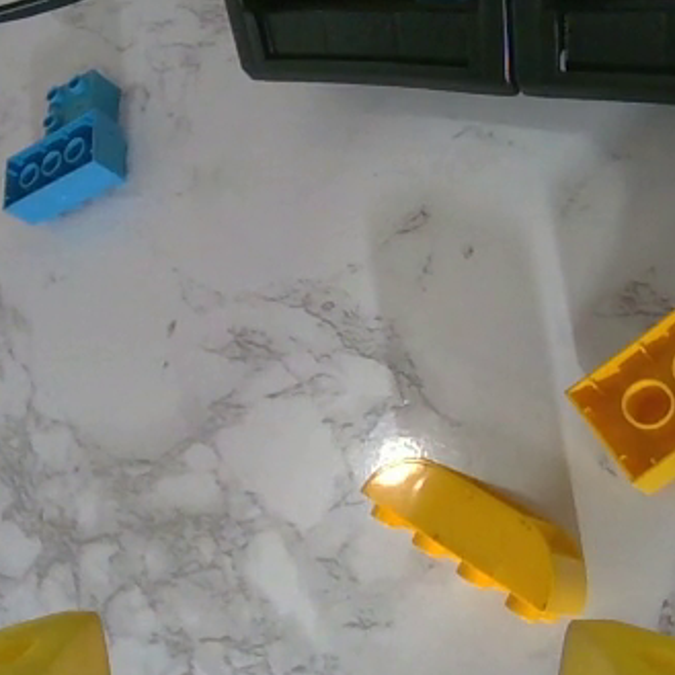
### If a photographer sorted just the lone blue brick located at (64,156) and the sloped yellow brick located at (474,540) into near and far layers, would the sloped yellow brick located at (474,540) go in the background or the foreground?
the foreground

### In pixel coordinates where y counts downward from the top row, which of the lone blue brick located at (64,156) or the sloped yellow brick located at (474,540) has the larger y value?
the sloped yellow brick

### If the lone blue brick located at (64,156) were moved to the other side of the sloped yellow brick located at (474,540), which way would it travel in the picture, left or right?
right

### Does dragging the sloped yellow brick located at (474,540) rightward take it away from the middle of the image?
yes

